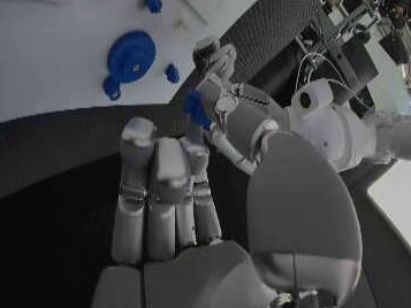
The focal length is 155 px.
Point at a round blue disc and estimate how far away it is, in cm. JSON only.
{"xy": [131, 55], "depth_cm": 13.8}
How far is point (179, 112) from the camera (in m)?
0.41
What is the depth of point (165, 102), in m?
0.32
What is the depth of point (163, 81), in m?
0.25
